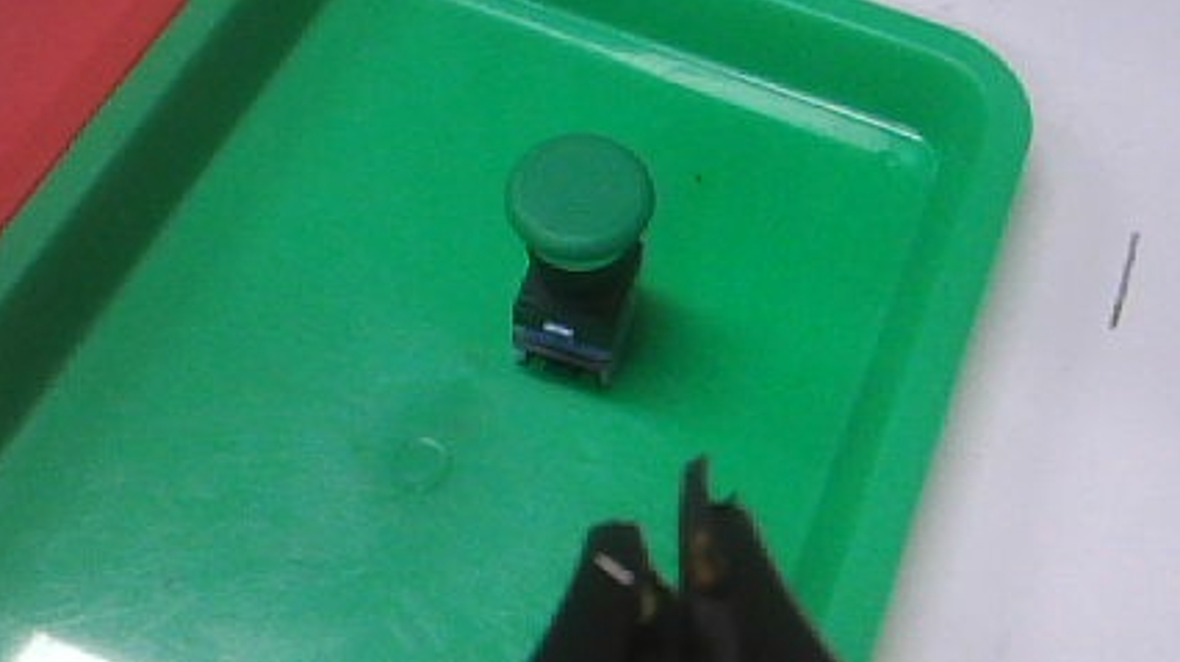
Estimate the camera's range to the green button. Give it in inches. Number only. 13.4
I need the width of the green button. Give it in inches. Number only. 1.4
